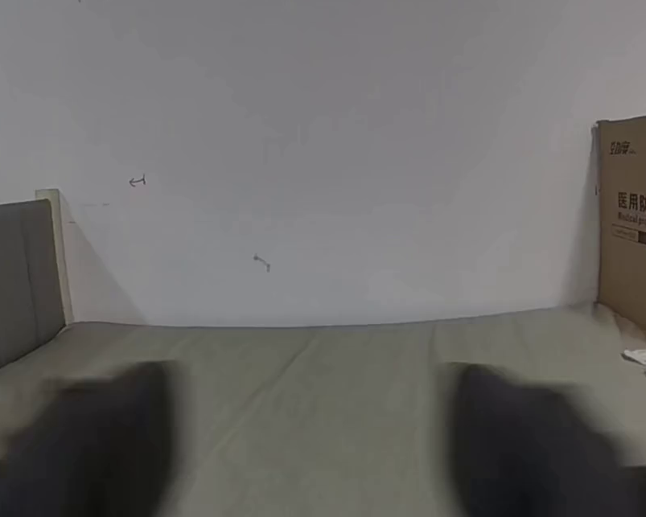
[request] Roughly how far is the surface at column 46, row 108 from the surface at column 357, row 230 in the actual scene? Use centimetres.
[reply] My estimate is 96.4 cm.
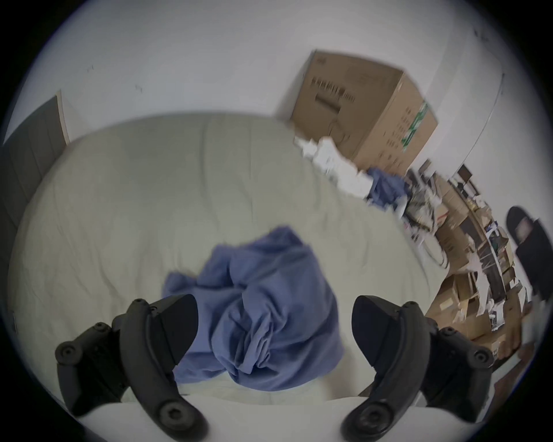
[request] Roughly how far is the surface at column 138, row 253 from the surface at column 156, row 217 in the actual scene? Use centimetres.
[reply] My estimate is 8.6 cm.
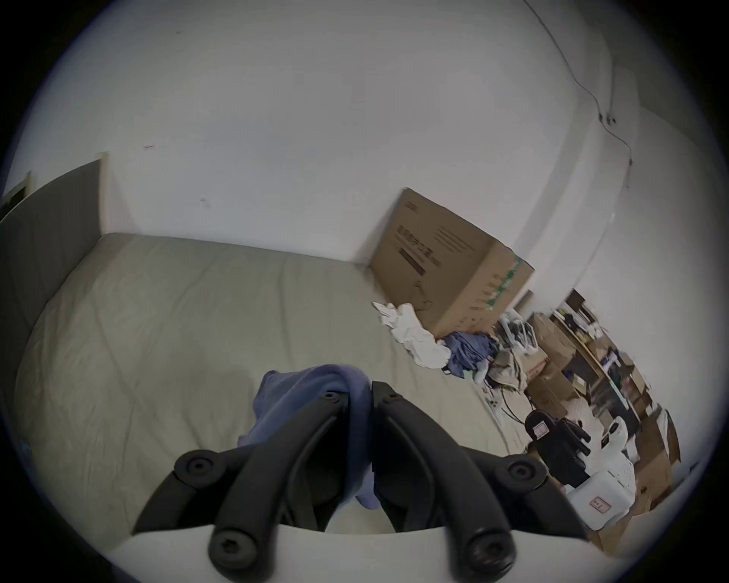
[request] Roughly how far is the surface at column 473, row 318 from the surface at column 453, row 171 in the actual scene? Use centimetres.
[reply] My estimate is 85.3 cm.
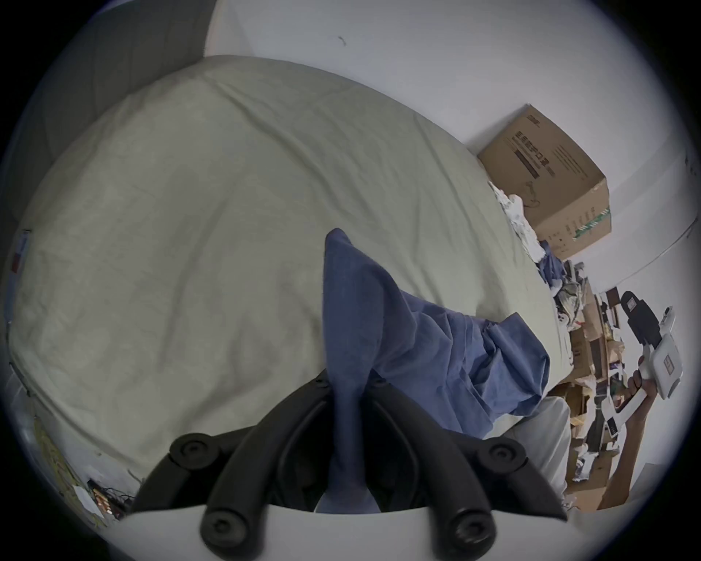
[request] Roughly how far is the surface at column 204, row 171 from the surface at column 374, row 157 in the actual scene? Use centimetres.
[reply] My estimate is 28.6 cm.
